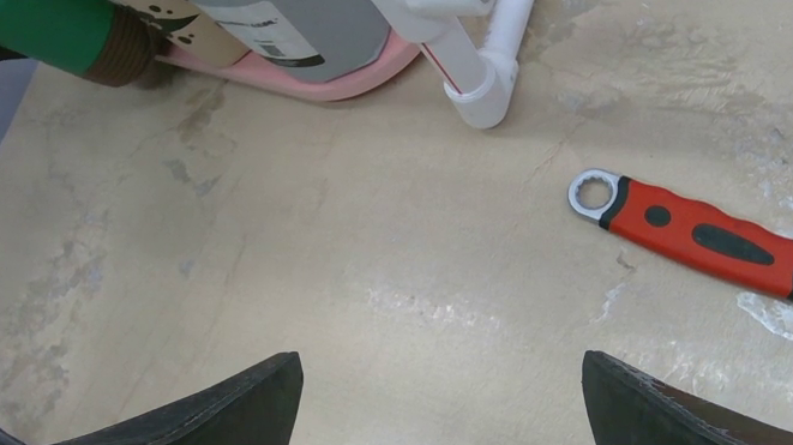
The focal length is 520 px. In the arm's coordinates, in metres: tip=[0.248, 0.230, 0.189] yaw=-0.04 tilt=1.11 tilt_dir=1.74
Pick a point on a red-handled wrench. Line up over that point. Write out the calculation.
Red-handled wrench: pixel (671, 223)
Where the gripper would land: (555, 384)
Gap right in the image ≈ 0.074 m
Gap up in the image ≈ 0.084 m
Image right, in the arm's axes = (cos(yaw), sin(yaw)) = (cos(-0.04), sin(-0.04)) = (0.999, -0.040)
Image up, in the arm's axes = (-sin(yaw), cos(yaw)) = (0.040, 0.999)
Move = gap right × image right + gap up × image up = 0.074 × (0.999, -0.040) + 0.084 × (0.040, 0.999) = (0.077, 0.081) m
Target = tip + move = (0.248, 0.230) + (0.077, 0.081) = (0.325, 0.311) m
Length of the move = √(0.077² + 0.081²) = 0.112 m
Lined up already (within 0.02 m)? 0.112 ≥ 0.02, so no
